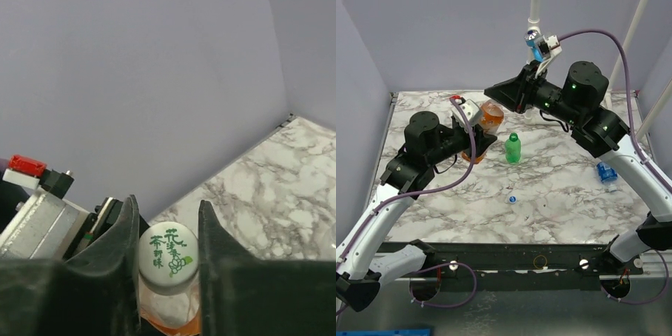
Q1. How much distance separates the camera from the cap @ [166, 259]?
(A) 51 centimeters (B) 12 centimeters (C) 25 centimeters
A1. B

Q2. please estimate depth for point [322, 203]
(A) 20 centimeters (B) 44 centimeters (C) 64 centimeters (D) 30 centimeters
A2. C

Q3. Tell me the distance from the camera to point [197, 7].
(A) 62 centimeters (B) 124 centimeters
A3. A

